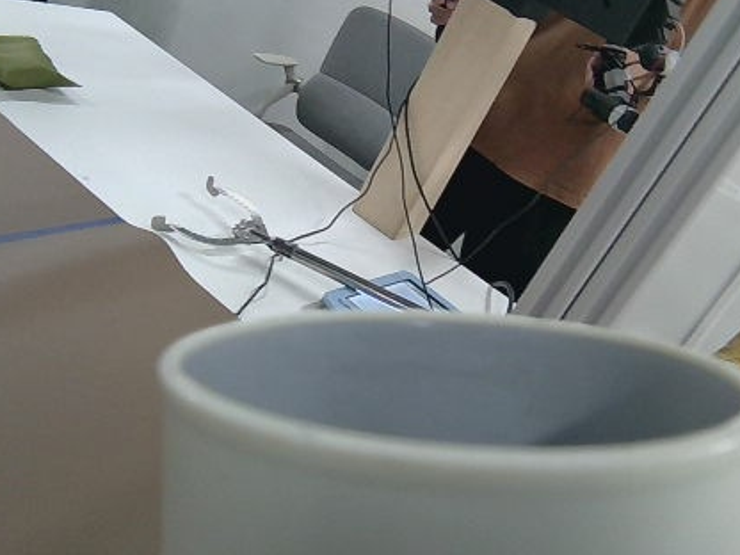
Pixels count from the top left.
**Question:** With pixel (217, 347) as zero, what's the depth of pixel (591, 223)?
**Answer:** The depth of pixel (591, 223) exceeds that of pixel (217, 347) by 39.5 centimeters.

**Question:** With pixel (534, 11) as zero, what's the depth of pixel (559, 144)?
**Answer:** The depth of pixel (559, 144) exceeds that of pixel (534, 11) by 37.8 centimeters.

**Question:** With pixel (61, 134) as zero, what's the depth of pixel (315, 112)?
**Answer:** The depth of pixel (315, 112) exceeds that of pixel (61, 134) by 136.0 centimeters.

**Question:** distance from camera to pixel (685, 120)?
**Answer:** The range from the camera to pixel (685, 120) is 50.0 centimeters.

